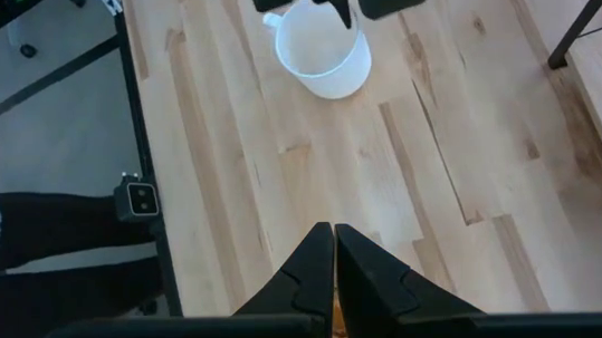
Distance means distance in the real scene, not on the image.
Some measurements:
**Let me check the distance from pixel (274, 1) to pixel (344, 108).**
19.0 centimetres

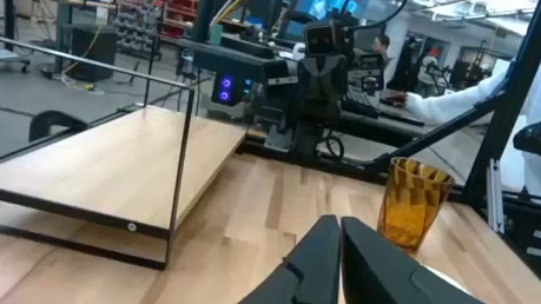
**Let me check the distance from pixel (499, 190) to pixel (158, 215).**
70.1 centimetres

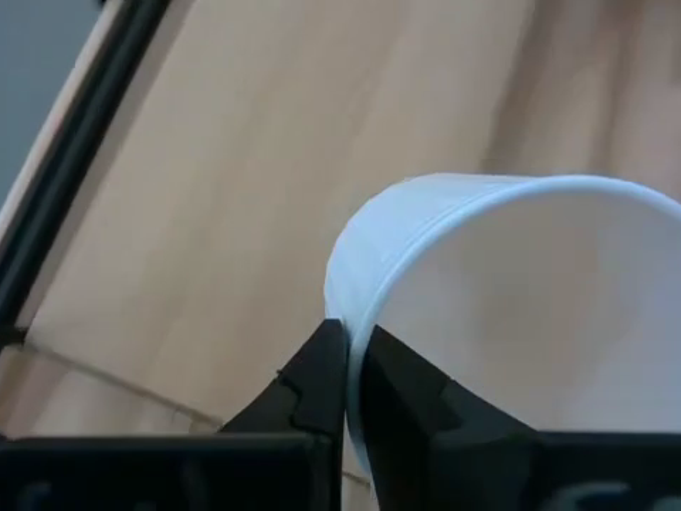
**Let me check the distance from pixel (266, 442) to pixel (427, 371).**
4.9 centimetres

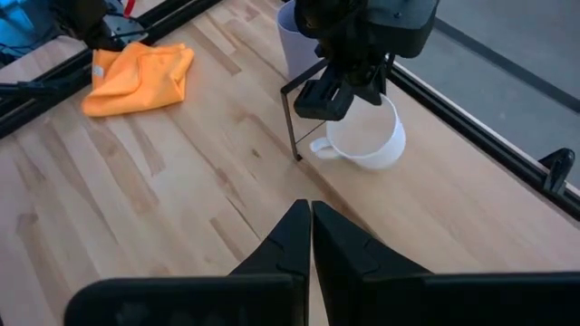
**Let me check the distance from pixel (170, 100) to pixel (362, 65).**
40.6 centimetres

